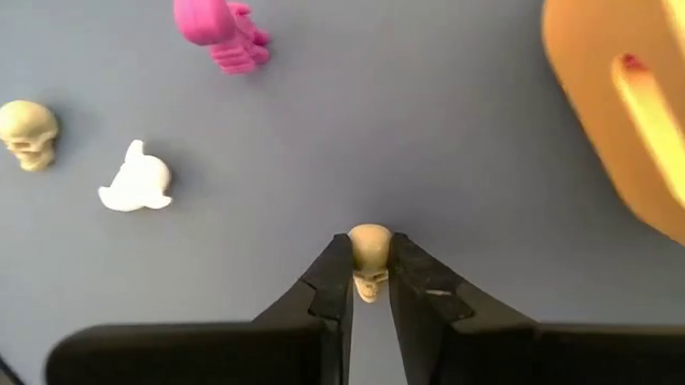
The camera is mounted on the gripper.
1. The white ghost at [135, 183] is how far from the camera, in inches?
4.7 in.
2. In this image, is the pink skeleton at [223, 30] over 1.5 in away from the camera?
Yes.
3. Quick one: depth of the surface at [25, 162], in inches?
4.9 in.
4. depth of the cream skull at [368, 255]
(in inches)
4.0 in.
